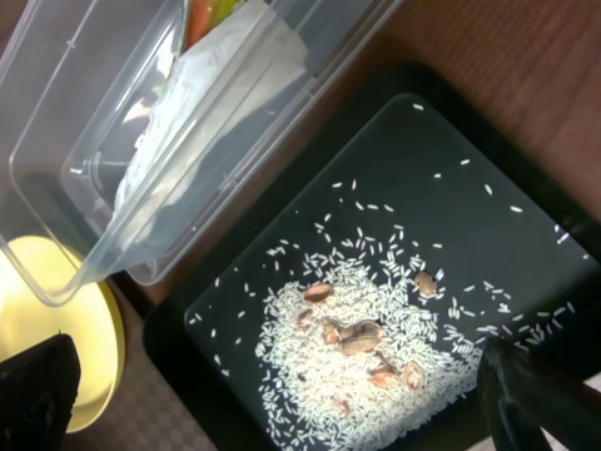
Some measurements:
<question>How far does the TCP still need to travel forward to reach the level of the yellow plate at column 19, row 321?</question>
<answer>258 mm.</answer>
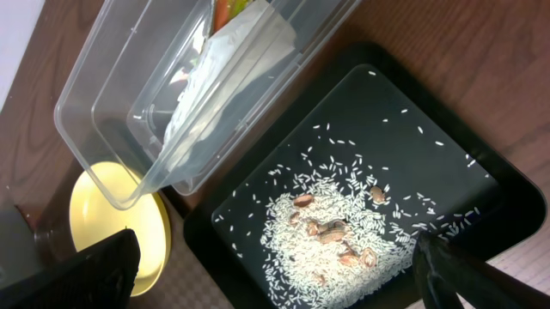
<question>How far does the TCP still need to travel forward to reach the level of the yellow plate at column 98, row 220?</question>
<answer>258 mm.</answer>
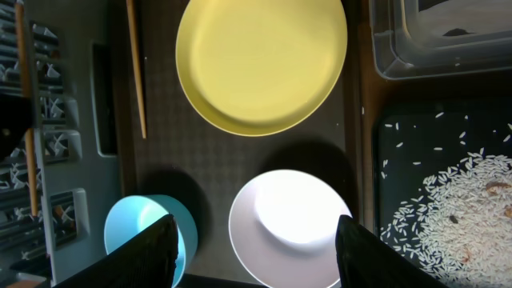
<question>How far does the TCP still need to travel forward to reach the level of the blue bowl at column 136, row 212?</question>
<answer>198 mm.</answer>
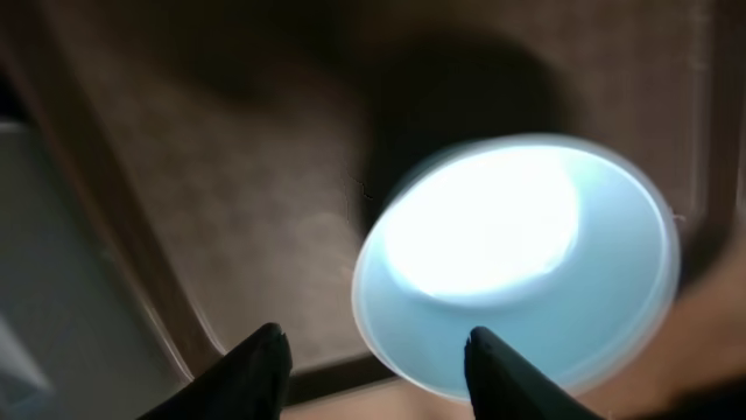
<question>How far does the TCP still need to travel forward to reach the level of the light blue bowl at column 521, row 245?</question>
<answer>88 mm.</answer>
